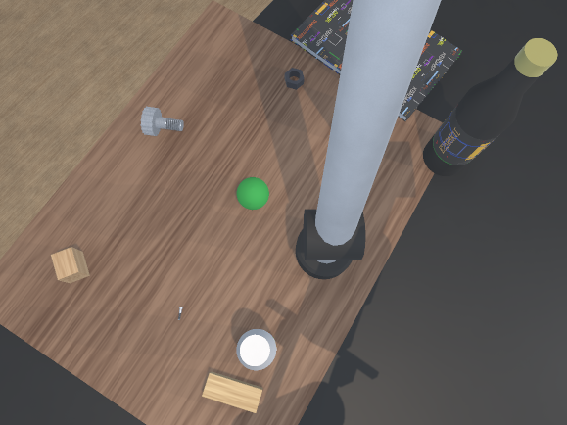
**Question:** Which is closest to the camera between the bottle @ 487,110 and the bolt @ 157,122?
**Answer:** The bottle

**Question:** How far would I have to move to get from the ball @ 253,193 to the bottle @ 487,110 in a straight line?
**Answer:** Around 28.3 cm

**Question:** How far does the camera sit from the ball @ 253,193?
**Answer:** Around 53.5 cm

